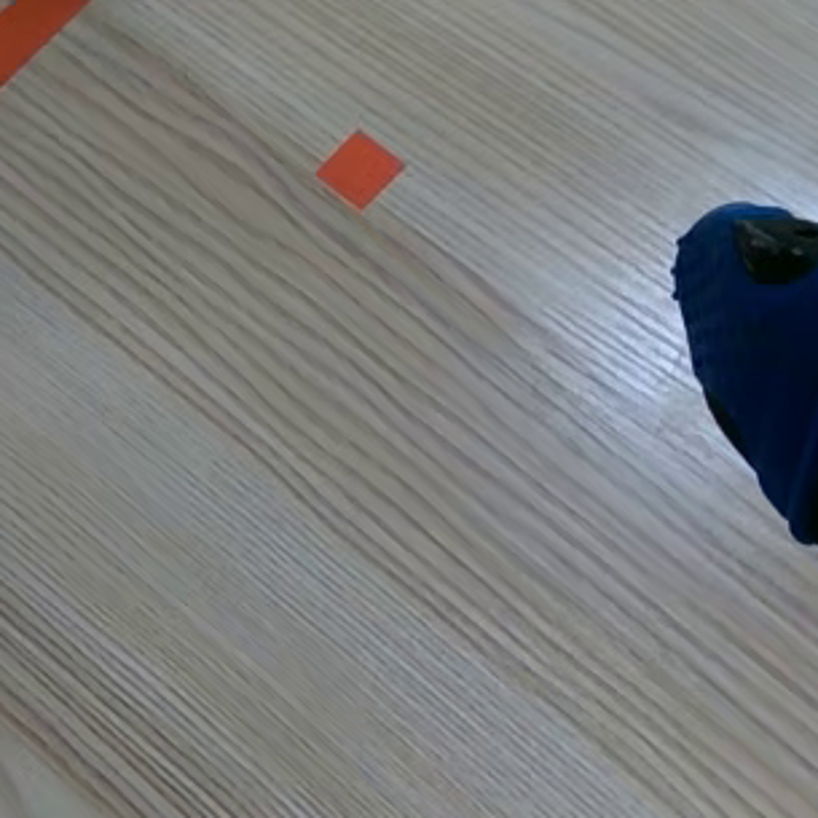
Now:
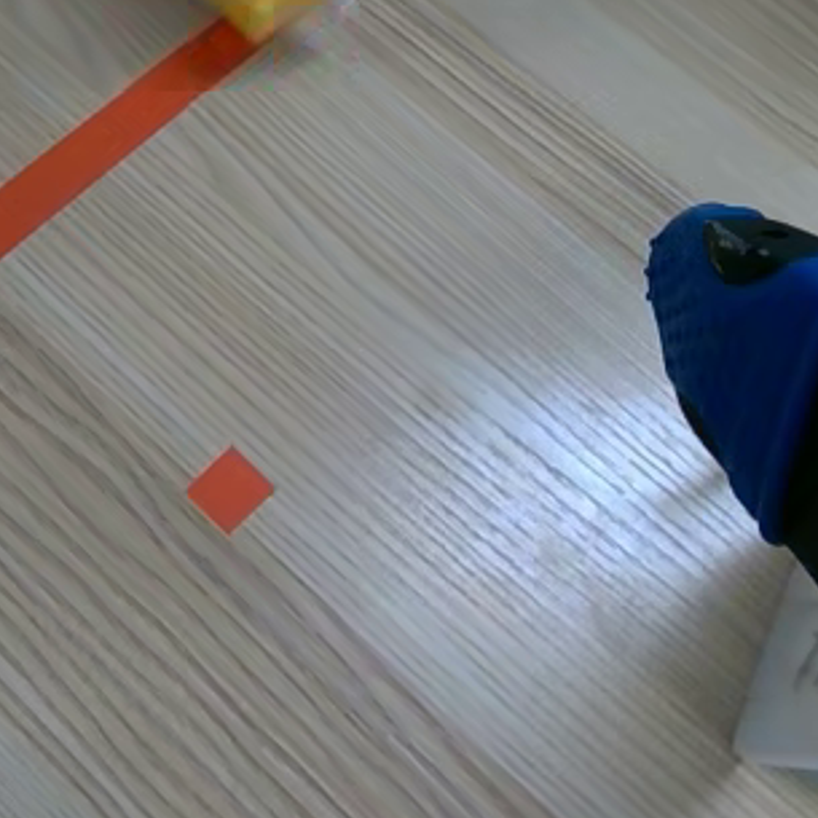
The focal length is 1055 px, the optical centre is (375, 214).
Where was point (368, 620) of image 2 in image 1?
[510, 280]
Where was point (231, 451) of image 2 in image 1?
[358, 135]
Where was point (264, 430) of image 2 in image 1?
[387, 112]
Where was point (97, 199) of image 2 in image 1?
out of view
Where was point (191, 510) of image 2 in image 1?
[323, 191]
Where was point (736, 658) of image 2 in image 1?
out of view
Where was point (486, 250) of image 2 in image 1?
out of view
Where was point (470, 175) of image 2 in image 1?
out of view
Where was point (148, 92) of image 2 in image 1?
out of view
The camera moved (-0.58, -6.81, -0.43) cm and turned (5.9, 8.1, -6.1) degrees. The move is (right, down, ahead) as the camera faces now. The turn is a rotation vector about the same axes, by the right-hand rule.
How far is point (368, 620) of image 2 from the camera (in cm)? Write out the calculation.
Same point in image 1: (510, 280)
Lens distortion: small
Corrected for the turn = (510, 280) rotated by (-5.9, -8.1, 6.1) degrees = (347, 395)
Shift in y = 395 - 620 = -225 px
Pixels from centre = 395 - 214 = 181 px
Depth = (focal length × move down - pixels from centre × move ahead) / shift = (1055 × (-6.81) - 181 × (-0.43)) / (-225) = (-7184.55 - (-77.83)) / (-225) = -7106.72 / (-225) = 31.6 cm
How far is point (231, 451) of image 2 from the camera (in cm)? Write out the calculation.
Same point in image 1: (358, 135)
Lens distortion: small
Corrected for the turn = (358, 135) rotated by (-5.9, -8.1, 6.1) degrees = (211, 234)
Shift in y = 234 - 451 = -217 px
Pixels from centre = 234 - 214 = 20 px
Depth = (focal length × move down - pixels from centre × move ahead) / shift = (1055 × (-6.81) - 20 × (-0.43)) / (-217) = (-7184.55 - (-8.6)) / (-217) = -7175.95 / (-217) = 33.1 cm
